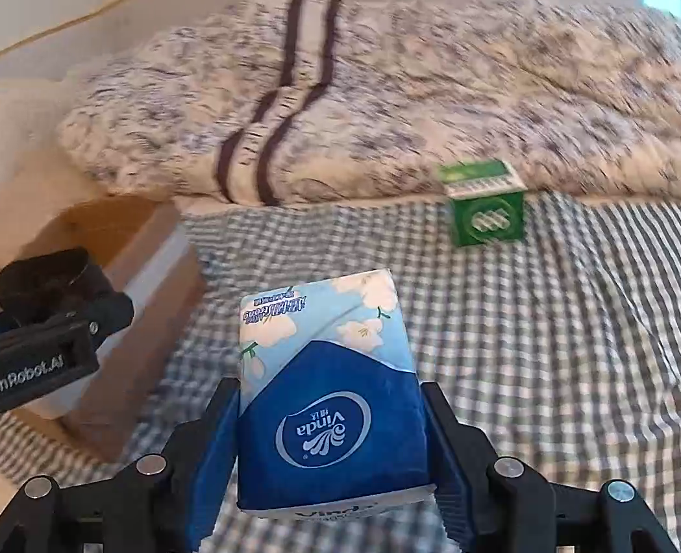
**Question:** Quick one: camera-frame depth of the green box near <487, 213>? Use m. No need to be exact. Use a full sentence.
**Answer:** The depth of the green box near <487, 213> is 0.43m.

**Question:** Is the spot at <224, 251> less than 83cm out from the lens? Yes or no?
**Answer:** yes

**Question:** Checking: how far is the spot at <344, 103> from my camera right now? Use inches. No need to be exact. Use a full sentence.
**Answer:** From the viewpoint of this photo, the spot at <344, 103> is 29in away.

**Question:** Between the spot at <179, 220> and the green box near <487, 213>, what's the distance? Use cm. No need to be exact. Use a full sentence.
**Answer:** The direct distance between the spot at <179, 220> and the green box near <487, 213> works out to 35cm.

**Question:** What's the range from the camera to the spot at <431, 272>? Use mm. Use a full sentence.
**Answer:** In this image, the depth of the spot at <431, 272> is roughly 448mm.

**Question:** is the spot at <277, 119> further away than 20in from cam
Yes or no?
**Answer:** yes

